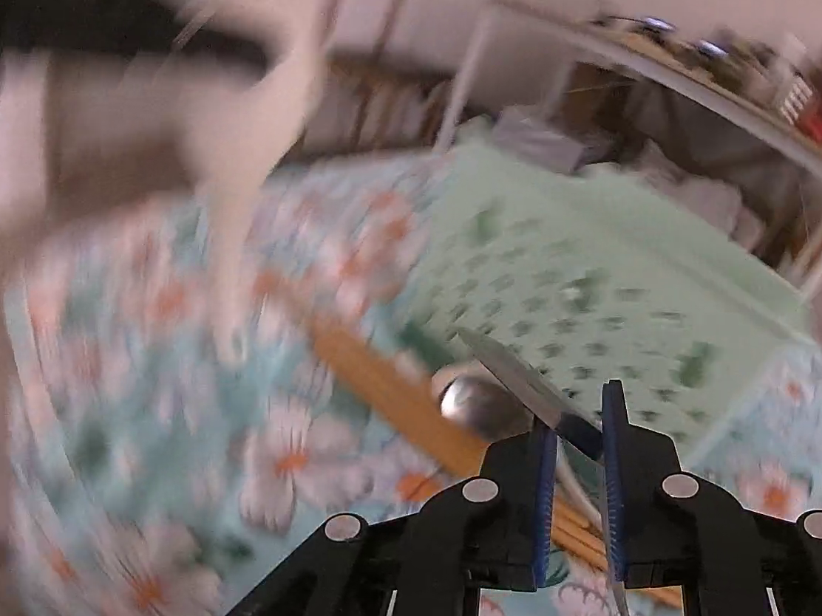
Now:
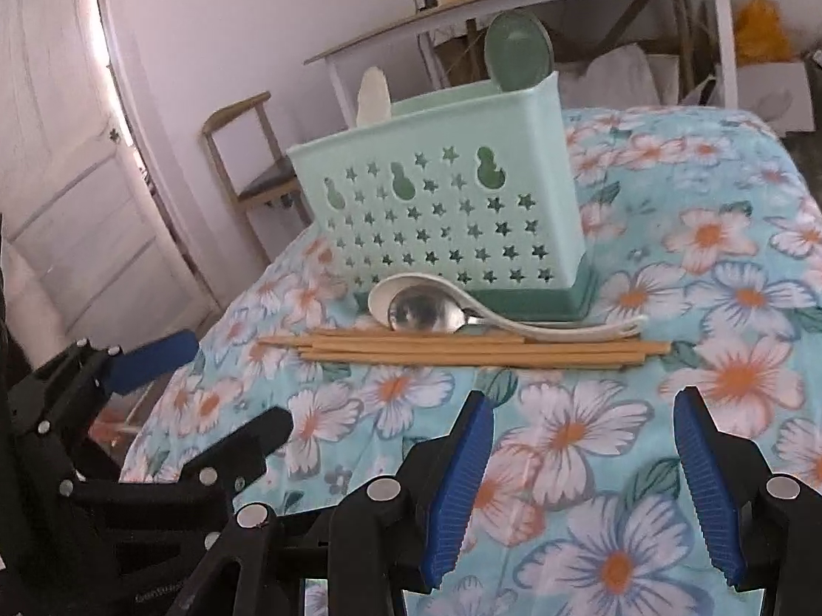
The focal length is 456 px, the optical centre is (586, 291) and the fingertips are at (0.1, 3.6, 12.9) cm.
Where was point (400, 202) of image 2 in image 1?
[559, 304]
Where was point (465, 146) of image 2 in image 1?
[692, 327]
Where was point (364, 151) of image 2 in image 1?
[570, 223]
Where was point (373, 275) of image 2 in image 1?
[452, 327]
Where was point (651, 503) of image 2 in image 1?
out of view
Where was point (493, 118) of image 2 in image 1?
[749, 331]
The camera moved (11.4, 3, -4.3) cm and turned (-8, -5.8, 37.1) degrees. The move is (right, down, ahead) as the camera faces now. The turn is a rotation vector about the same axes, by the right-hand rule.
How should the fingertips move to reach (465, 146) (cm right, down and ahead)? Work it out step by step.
Same point in image 1: (692, 327)
Lens distortion: small
With the camera's turn undone = (692, 327) rotated by (8, 5.8, -37.1) degrees = (720, 179)
Shift in x = 720 - 465 = 255 px
Pixels from centre = 720 - 586 = 134 px
Depth = (focal length * move right - pixels from centre * move ahead) / shift = (456 * 11.4 - 134 * (-4.3)) / 255 = (5198.4 - (-576.2)) / 255 = 5774.6 / 255 = 22.6 cm
Right of the camera ~ -6.4 cm
Down from the camera ~ -7.7 cm
Offset = (right, down, depth) - fingertips = (-6.4, -7.7, 22.6) - (0.1, 3.6, 12.9) = (-6.5, -11.3, 9.7) cm
Would closing now pinch that exact spot? no
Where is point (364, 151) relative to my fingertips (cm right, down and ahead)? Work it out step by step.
Same point in image 1: (570, 223)
Lens distortion: too large to triangulate
Estimated depth ~ 23.0 cm
Right of the camera ~ -12.8 cm
Down from the camera ~ -8.0 cm
Offset = (right, down, depth) - fingertips = (-12.8, -8.0, 23.0) - (0.1, 3.6, 12.9) = (-12.9, -11.6, 10.1) cm
Would closing now pinch that exact spot? no
